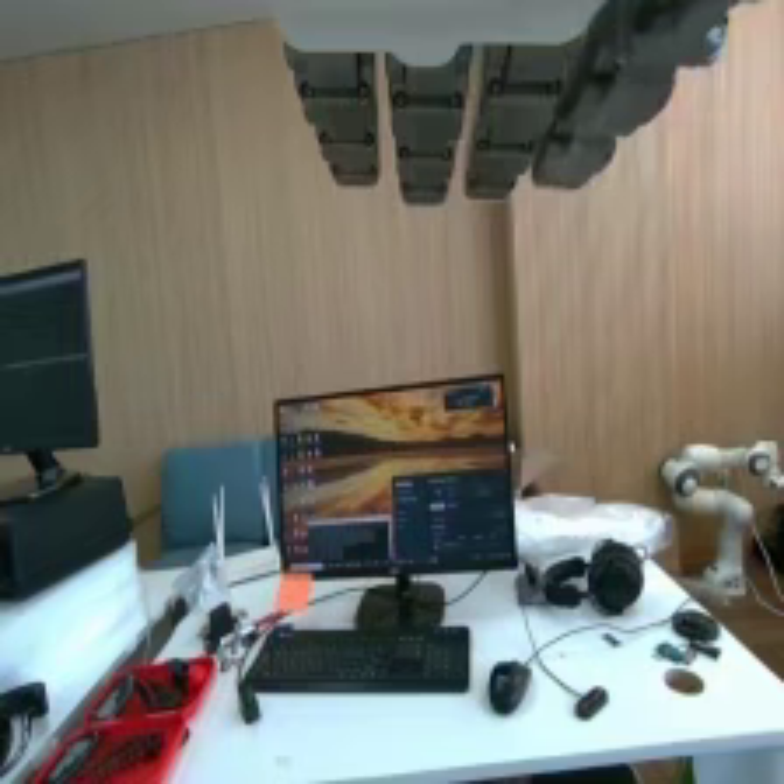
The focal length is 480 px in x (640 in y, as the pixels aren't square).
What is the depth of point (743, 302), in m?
2.589
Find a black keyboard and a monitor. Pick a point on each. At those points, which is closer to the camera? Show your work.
Black keyboard: at (288, 659), depth ≈ 96.4 cm
Monitor: at (400, 484), depth ≈ 108.0 cm
Compare the depths: 96.4 < 108.0
Closer to the camera: black keyboard
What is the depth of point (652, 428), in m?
2.548
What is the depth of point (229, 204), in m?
2.695
